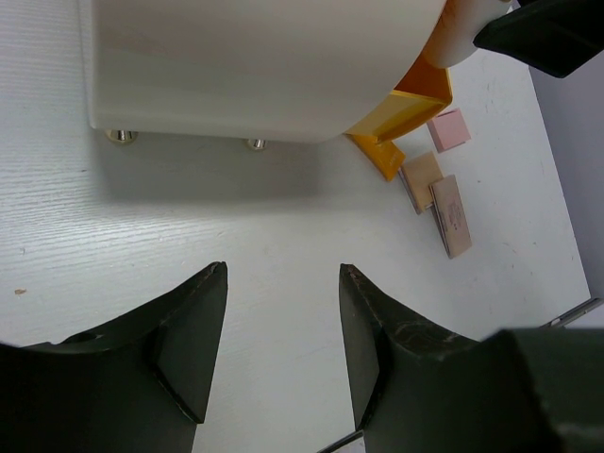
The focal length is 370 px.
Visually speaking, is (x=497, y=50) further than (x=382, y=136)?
No

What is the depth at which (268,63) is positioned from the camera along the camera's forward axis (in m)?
0.183

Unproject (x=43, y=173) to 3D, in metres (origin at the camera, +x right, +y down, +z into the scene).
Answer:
(-0.193, -0.044, 0.282)

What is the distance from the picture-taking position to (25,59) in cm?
28.8

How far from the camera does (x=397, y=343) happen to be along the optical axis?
0.069 m

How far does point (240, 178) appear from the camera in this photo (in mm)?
365

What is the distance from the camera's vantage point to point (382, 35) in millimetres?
189

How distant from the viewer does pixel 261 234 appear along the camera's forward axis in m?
0.367

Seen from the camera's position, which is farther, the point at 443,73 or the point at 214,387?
the point at 214,387

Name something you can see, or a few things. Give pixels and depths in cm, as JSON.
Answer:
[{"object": "pink square", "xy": [448, 129], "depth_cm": 53.6}]

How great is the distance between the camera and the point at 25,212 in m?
0.272

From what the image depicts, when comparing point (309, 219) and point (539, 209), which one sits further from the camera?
point (539, 209)

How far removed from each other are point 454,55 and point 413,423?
9.30 inches

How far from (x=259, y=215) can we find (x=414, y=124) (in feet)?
0.547

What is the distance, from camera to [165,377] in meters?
0.080

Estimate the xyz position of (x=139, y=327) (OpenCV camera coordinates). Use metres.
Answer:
(-0.034, 0.021, 0.082)

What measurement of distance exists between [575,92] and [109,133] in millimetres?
815

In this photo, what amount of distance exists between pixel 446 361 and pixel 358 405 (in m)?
0.066
